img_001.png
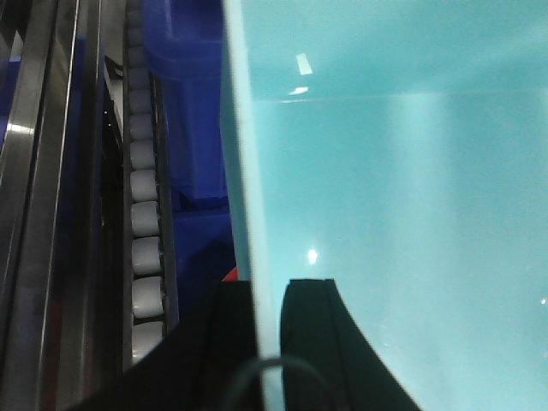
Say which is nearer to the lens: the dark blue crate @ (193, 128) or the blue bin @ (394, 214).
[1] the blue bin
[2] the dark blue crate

[1] the blue bin

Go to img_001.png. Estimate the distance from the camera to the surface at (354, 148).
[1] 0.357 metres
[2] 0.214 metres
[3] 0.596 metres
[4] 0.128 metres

[2] 0.214 metres

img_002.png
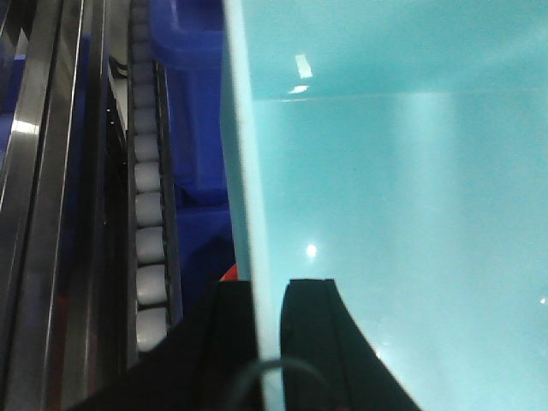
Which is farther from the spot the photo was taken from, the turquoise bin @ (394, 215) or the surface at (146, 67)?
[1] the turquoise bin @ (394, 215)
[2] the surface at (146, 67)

[2] the surface at (146, 67)

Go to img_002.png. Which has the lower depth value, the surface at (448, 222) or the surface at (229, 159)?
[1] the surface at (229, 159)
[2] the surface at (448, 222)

[1] the surface at (229, 159)

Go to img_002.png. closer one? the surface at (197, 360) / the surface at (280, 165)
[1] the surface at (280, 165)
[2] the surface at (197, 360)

[2] the surface at (197, 360)

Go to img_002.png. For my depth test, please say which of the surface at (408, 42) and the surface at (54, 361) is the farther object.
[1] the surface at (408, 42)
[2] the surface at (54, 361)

[2] the surface at (54, 361)

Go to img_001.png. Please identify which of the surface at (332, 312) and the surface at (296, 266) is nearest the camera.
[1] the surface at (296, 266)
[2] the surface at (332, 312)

[2] the surface at (332, 312)

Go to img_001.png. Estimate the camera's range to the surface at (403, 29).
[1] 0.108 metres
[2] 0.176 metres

[2] 0.176 metres

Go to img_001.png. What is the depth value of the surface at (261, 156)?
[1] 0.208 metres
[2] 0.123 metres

[1] 0.208 metres

